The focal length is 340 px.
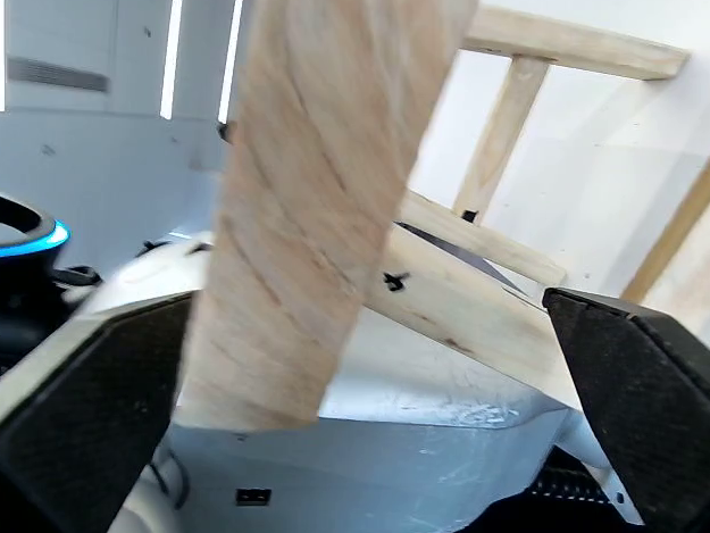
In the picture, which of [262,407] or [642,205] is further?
[642,205]

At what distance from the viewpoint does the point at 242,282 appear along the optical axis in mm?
71

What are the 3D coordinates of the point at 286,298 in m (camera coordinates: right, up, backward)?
(-0.014, -0.007, -0.072)

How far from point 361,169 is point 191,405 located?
0.205ft

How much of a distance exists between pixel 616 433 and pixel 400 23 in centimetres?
8.9

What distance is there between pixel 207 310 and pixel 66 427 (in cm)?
2.8

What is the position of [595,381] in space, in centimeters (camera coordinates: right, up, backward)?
(5.4, -2.6, -7.4)

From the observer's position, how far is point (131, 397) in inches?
2.69

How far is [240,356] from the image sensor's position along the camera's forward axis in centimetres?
7.4

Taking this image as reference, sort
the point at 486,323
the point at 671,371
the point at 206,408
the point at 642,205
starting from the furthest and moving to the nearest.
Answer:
the point at 642,205
the point at 486,323
the point at 206,408
the point at 671,371

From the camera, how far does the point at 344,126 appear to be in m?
0.066

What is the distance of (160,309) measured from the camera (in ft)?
0.243

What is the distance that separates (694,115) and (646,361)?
250 mm

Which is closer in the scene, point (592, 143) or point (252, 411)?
point (252, 411)

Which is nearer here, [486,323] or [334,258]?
[334,258]

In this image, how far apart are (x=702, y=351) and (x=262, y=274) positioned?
82mm

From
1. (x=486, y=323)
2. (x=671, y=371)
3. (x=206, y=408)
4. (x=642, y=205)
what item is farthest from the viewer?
(x=642, y=205)

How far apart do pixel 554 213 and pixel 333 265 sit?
0.316m

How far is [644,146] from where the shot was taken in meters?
0.243

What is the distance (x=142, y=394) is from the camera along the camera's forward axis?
71 mm

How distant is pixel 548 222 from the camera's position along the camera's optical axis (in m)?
0.323

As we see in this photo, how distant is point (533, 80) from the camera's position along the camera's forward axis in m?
0.228

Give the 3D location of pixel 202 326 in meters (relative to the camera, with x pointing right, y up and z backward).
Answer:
(-0.032, -0.013, -0.073)
